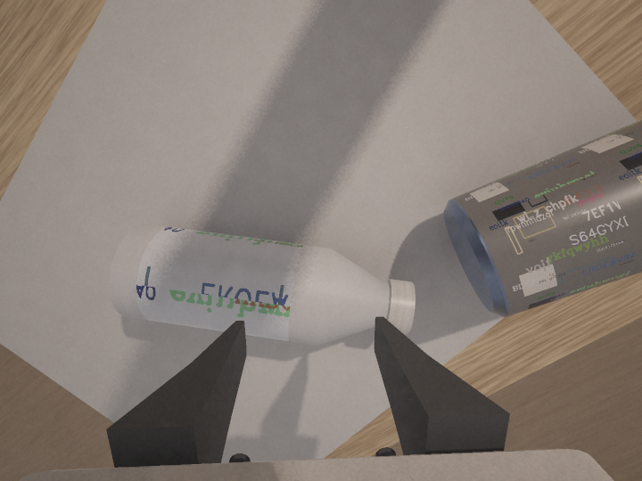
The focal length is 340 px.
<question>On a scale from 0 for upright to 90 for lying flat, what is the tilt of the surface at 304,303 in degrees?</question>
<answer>73</answer>
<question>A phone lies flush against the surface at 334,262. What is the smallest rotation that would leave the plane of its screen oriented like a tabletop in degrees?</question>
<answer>75</answer>
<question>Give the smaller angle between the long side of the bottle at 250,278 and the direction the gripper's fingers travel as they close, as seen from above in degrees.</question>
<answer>7</answer>
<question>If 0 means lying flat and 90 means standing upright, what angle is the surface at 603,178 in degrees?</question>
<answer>47</answer>
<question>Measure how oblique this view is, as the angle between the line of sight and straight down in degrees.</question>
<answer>18</answer>
